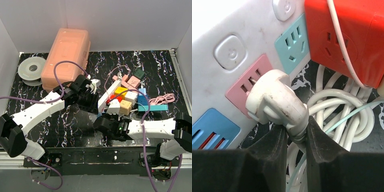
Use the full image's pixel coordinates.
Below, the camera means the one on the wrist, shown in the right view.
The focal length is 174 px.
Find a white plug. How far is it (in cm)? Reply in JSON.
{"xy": [276, 100], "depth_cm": 9.5}
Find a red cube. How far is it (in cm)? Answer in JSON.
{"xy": [362, 36], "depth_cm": 11.3}
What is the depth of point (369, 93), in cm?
18.8
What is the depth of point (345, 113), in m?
0.178
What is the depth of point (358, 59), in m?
0.124
